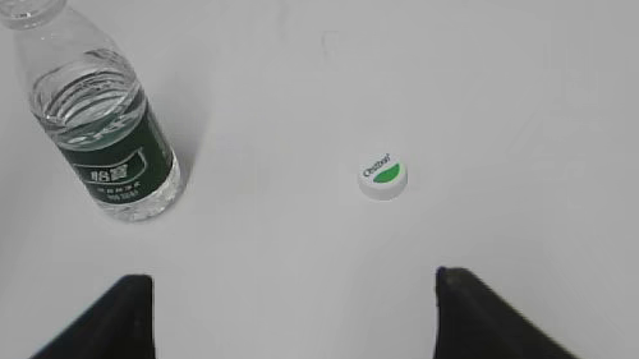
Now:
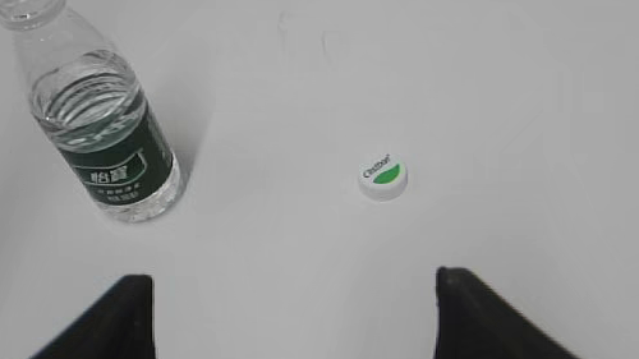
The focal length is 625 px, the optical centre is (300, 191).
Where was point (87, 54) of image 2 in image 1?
[88, 52]
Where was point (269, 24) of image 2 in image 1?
[268, 24]
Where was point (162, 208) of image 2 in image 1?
[162, 207]
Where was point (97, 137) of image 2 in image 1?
[97, 136]
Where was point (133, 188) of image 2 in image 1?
[133, 187]
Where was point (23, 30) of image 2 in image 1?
[24, 28]
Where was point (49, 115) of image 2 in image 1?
[49, 114]
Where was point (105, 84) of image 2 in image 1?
[106, 83]
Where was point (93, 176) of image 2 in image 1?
[93, 175]
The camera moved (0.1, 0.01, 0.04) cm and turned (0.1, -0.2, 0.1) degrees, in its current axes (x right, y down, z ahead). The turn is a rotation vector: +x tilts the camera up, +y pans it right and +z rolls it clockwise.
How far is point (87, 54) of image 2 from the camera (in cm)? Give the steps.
Same point in image 1: (88, 52)
Lens distortion: small
With the camera's turn undone = (88, 52) rotated by (-0.1, 0.2, -0.1) degrees = (90, 54)
Parallax in x = 90 - 87 = 3 px, too small to triangulate
Depth by eye ≈ 32.1 cm
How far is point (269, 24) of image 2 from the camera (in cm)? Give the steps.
Same point in image 1: (268, 24)
Lens distortion: small
With the camera's turn undone = (268, 24) rotated by (-0.1, 0.2, -0.1) degrees = (270, 25)
Parallax in x = 270 - 269 = 1 px, too small to triangulate
Depth by eye ≈ 50.7 cm
